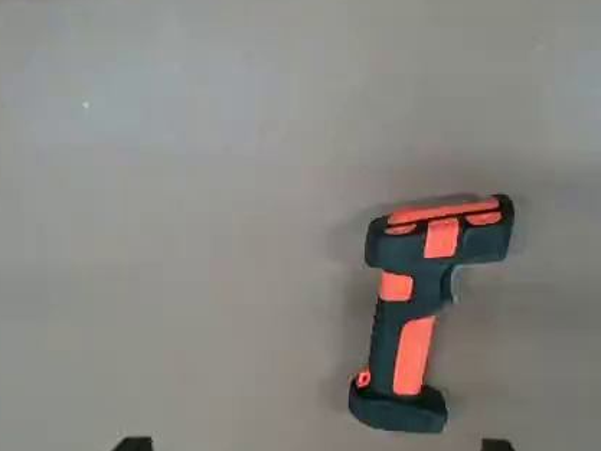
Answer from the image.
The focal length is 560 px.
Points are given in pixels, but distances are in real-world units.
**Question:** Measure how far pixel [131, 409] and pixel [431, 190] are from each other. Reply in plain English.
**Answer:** roughly 0.316 metres

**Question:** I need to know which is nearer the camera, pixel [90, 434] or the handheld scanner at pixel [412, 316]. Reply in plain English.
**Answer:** The handheld scanner at pixel [412, 316] is closer to the camera.

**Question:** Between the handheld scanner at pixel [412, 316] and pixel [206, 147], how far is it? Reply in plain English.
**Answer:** Roughly 0.204 metres in a straight line.

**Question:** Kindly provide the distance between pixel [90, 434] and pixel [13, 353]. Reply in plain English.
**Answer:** Around 0.095 metres, point to point.

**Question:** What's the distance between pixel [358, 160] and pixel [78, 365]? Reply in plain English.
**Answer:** Looks like 0.293 metres.

